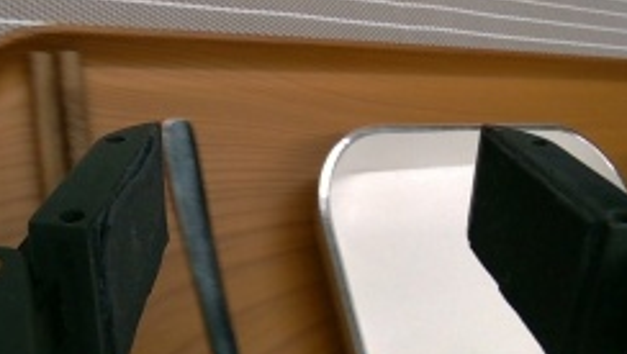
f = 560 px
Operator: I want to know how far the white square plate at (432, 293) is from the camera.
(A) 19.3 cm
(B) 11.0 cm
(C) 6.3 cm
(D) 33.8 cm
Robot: (A) 19.3 cm
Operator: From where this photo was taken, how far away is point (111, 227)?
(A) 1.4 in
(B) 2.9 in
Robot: (B) 2.9 in
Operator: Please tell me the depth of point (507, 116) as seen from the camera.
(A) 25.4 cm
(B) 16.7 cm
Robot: (A) 25.4 cm
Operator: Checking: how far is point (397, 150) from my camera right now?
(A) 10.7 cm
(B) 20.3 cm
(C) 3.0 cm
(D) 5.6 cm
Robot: (B) 20.3 cm
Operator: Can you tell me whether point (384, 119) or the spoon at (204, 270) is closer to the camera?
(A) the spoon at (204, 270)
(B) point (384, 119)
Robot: (A) the spoon at (204, 270)
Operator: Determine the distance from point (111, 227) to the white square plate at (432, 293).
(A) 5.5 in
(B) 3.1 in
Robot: (A) 5.5 in
